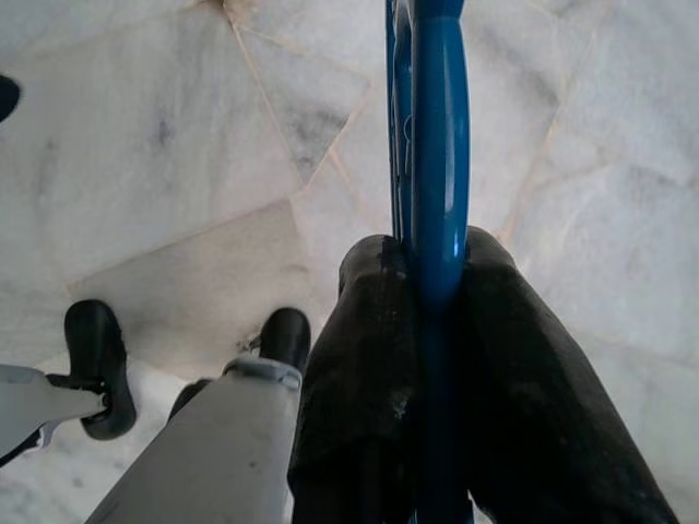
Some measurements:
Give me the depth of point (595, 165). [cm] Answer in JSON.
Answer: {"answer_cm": 69.9}
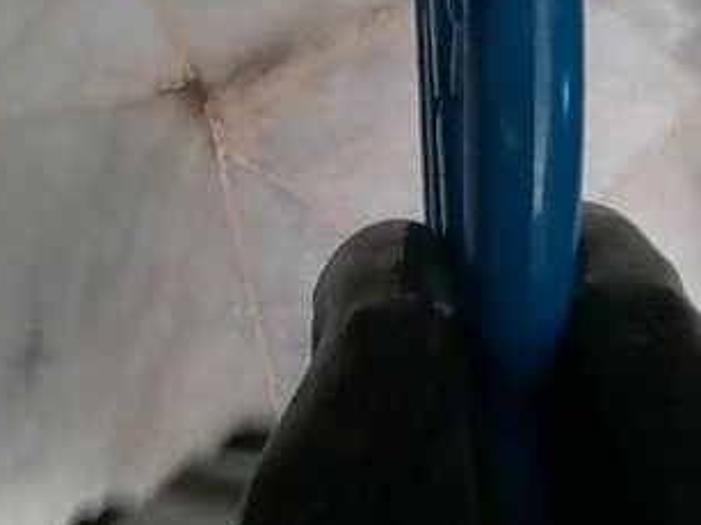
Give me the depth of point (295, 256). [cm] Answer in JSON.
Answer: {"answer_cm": 65.0}
